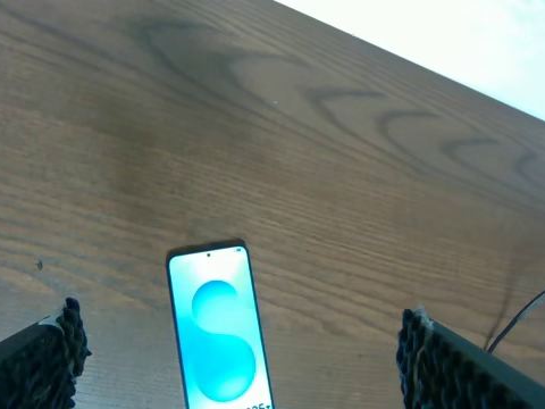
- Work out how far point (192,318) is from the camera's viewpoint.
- about 308 mm
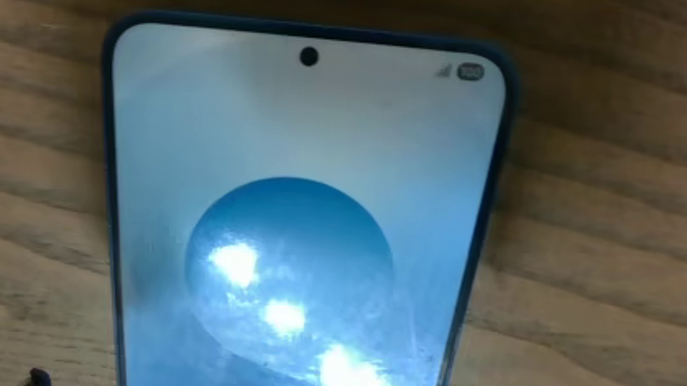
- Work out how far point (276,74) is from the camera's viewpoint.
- about 98 mm
